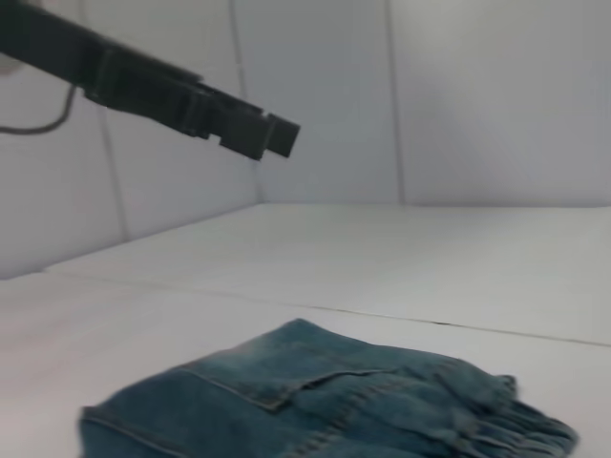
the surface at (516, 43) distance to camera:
0.959 metres.
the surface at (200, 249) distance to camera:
0.964 metres.
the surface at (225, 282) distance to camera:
0.762 metres.
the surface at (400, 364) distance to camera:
0.377 metres.
